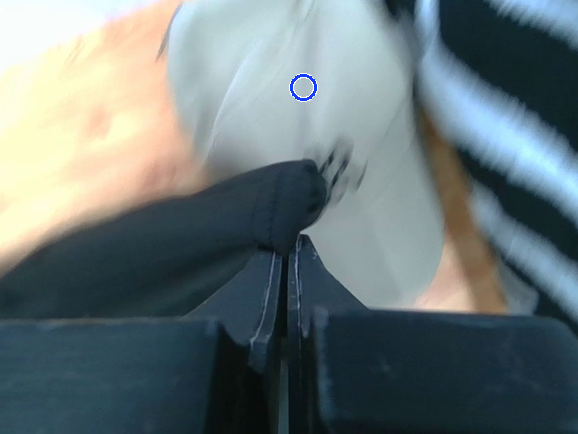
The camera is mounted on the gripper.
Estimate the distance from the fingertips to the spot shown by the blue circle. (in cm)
16.3cm
